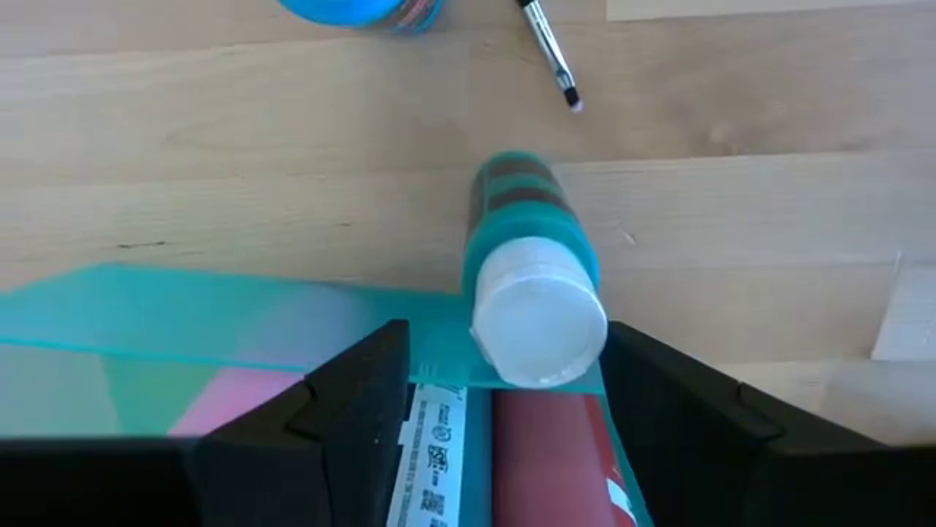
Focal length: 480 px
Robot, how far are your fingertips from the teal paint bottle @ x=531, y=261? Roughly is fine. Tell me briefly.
Distance from the claw tips to the teal paint bottle @ x=531, y=261 is estimated at 1 inch.

